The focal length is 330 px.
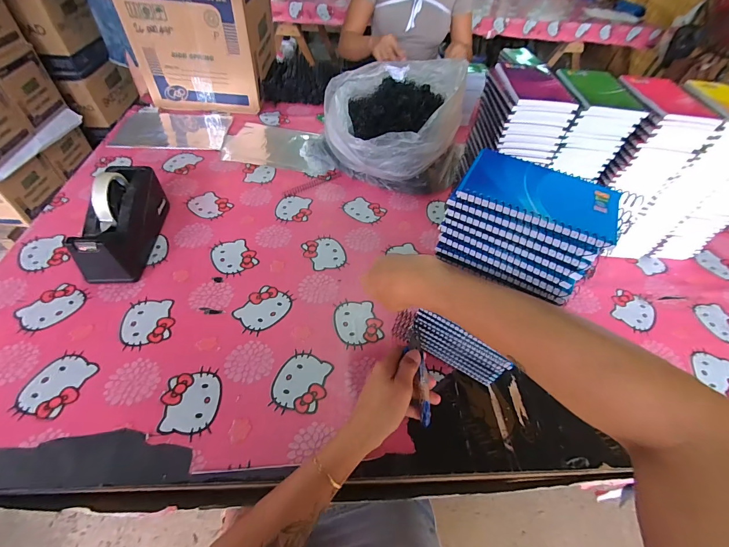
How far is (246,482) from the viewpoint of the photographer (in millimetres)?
387

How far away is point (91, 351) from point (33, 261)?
237 millimetres

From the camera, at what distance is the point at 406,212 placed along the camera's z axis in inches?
27.73

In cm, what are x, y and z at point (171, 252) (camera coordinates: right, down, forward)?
(-34.9, -3.7, 59.9)

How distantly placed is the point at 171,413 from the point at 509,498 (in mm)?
1224

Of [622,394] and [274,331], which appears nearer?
[622,394]

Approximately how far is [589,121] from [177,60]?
0.95 metres

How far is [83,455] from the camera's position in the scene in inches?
15.32

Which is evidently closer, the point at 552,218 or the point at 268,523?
the point at 552,218

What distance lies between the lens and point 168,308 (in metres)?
0.52

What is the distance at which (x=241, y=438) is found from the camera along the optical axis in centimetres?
41.4

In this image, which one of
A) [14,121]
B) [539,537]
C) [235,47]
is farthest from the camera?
[14,121]

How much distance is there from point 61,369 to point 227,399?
233 mm

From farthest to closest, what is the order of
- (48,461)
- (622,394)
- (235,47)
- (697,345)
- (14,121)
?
(14,121)
(235,47)
(697,345)
(48,461)
(622,394)

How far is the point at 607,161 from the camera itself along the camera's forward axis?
511 mm

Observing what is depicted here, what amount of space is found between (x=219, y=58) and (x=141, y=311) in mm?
695

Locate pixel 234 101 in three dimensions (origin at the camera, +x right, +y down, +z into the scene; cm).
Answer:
(-36.3, -47.9, 92.3)

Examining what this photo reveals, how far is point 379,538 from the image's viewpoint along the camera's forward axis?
51.3 centimetres

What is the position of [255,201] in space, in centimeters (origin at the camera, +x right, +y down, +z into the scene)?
(-23.1, -15.3, 70.3)

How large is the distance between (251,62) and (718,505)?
106.3 centimetres

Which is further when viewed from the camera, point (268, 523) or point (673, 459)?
point (268, 523)

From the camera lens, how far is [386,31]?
3.976 feet

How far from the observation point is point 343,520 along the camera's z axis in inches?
22.02
